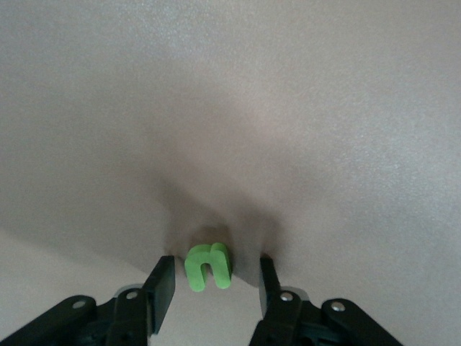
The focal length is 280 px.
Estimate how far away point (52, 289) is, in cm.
16.7
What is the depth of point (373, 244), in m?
0.147
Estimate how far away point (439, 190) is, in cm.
13.7
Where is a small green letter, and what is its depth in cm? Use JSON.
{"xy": [215, 255], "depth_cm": 14.5}
